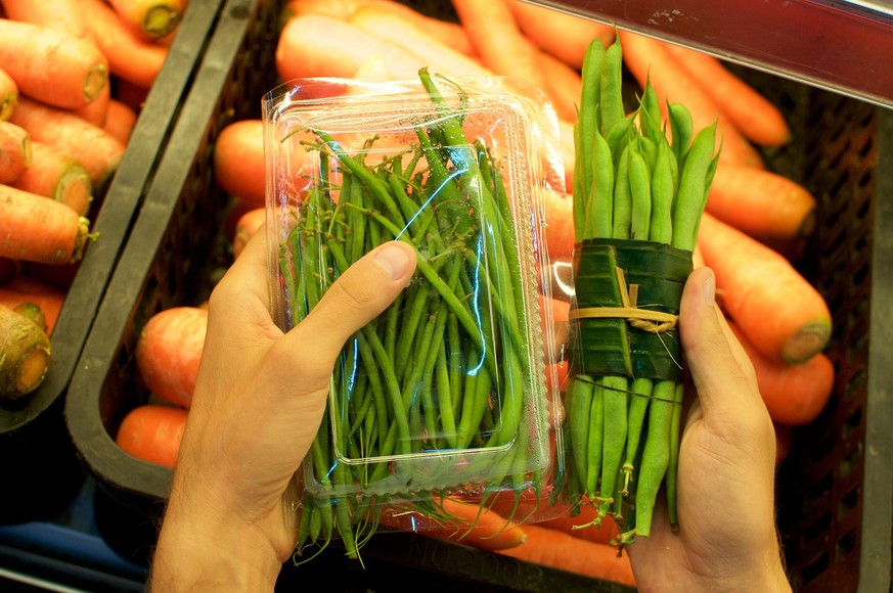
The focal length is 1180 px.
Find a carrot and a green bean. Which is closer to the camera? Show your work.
Carrot: at (337, 50), depth: about 63.1 cm
Green bean: at (654, 455), depth: about 42.6 cm
Compare the depths: 42.6 < 63.1
Closer to the camera: green bean
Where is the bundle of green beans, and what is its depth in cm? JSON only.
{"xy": [625, 303], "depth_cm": 43.6}
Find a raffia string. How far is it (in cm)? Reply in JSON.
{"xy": [629, 310], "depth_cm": 43.4}
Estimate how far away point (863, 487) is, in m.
0.519
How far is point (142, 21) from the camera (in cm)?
62.4
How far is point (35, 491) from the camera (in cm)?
56.5
